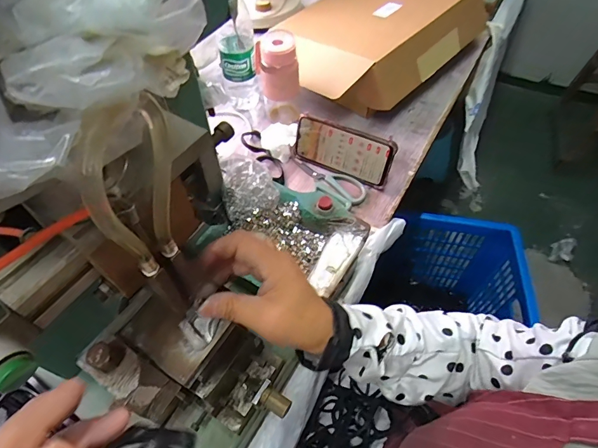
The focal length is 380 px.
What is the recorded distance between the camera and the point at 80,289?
20.1 centimetres

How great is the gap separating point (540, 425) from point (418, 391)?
11.5cm

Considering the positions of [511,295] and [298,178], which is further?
[511,295]

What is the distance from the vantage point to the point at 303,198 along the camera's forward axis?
52.1 centimetres

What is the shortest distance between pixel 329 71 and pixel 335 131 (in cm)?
26.3

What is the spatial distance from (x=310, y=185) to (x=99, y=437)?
1.623 ft

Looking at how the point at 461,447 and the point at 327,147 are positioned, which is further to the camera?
the point at 327,147

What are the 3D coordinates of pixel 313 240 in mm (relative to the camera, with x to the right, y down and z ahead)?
(19, 22, 492)

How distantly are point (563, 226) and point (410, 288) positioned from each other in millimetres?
698

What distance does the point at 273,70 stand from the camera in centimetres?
64.0

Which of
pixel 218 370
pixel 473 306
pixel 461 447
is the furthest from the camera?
pixel 473 306

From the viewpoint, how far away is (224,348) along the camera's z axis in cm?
33.6

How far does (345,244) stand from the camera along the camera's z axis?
47.9 centimetres

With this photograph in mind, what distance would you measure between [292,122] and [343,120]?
101 mm

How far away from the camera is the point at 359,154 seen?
1.981ft

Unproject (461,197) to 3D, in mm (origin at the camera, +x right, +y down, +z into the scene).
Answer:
(678, -112, 1588)

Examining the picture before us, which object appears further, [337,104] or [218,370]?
[337,104]

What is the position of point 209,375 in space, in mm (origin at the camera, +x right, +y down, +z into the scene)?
(-78, 134, 328)

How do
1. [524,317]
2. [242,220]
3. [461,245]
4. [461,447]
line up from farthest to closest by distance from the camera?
[461,245] > [524,317] > [242,220] > [461,447]

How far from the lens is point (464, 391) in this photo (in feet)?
1.15

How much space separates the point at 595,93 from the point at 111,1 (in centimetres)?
234.3

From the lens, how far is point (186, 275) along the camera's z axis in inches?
10.83

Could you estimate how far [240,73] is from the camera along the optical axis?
0.69 m
